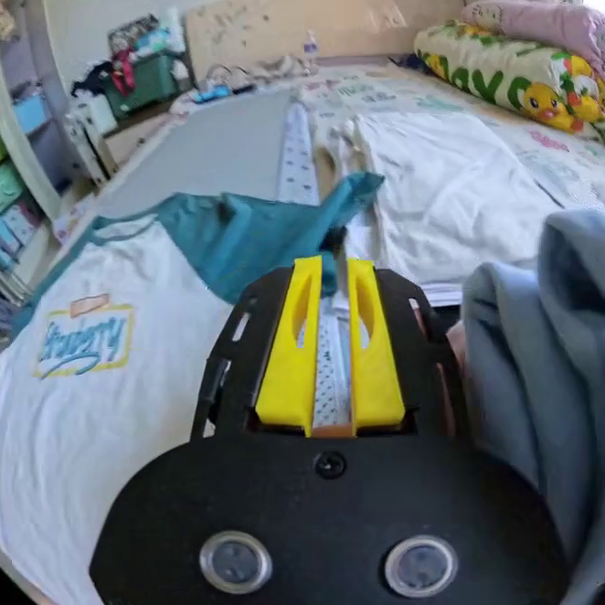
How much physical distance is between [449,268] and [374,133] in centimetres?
34.9

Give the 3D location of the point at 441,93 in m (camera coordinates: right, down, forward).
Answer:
(0.630, -0.964, 0.837)

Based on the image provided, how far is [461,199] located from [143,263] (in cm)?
56.6

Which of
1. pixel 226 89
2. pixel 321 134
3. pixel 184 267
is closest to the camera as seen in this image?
pixel 184 267

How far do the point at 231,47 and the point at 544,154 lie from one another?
7.802ft

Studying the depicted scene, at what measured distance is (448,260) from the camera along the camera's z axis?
0.30 m

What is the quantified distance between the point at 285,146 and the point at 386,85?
2.897ft

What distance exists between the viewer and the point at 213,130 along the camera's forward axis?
2.842 feet

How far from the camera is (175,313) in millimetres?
357

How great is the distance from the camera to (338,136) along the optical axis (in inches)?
20.50

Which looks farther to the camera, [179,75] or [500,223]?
[179,75]

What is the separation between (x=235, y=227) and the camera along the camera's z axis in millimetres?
431

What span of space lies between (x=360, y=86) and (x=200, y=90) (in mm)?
1214

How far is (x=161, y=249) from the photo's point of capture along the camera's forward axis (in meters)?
0.45

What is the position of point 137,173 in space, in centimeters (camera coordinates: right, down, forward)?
(-62.2, -44.4, 77.9)

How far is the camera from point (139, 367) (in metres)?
0.32

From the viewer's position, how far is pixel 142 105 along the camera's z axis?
5.136 feet

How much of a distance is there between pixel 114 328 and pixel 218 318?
0.644 feet

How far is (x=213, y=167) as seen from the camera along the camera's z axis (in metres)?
0.63

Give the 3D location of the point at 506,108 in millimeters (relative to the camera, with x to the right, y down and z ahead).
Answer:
(870, -823, 682)

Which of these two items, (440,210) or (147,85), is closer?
(440,210)

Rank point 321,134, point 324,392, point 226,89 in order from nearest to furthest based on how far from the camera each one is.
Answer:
point 324,392 → point 321,134 → point 226,89

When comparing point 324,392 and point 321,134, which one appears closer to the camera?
point 324,392
